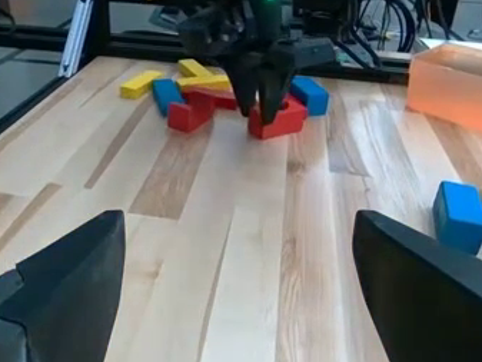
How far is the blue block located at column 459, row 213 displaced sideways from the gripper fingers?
Close to 195 mm to the right.
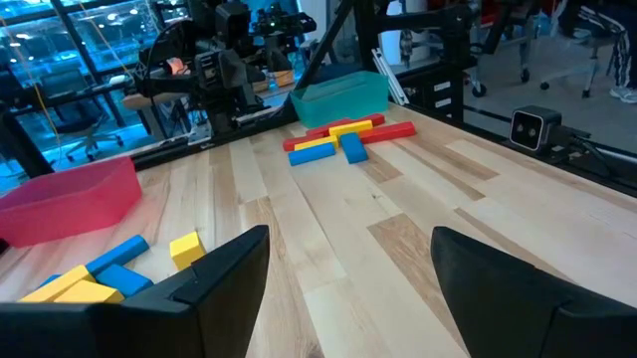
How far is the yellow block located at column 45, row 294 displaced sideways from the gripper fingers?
Close to 271 mm to the left.
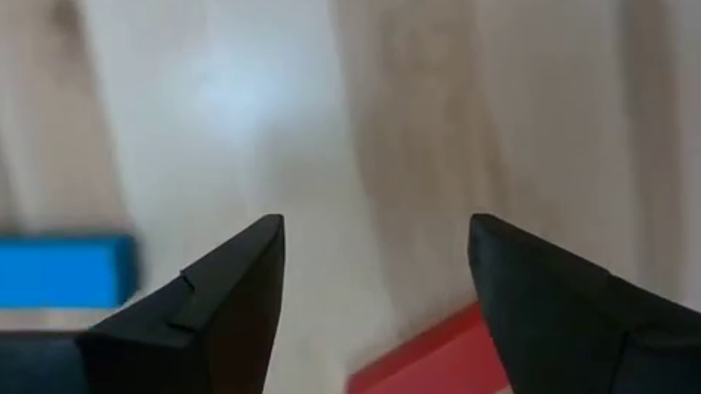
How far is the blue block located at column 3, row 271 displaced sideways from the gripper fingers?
Close to 125 mm to the left.
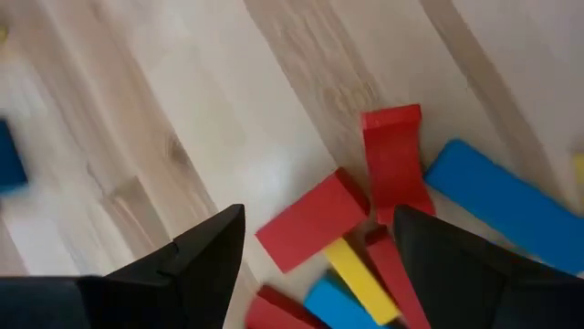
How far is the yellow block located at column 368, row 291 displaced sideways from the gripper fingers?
Close to 33 mm to the right.
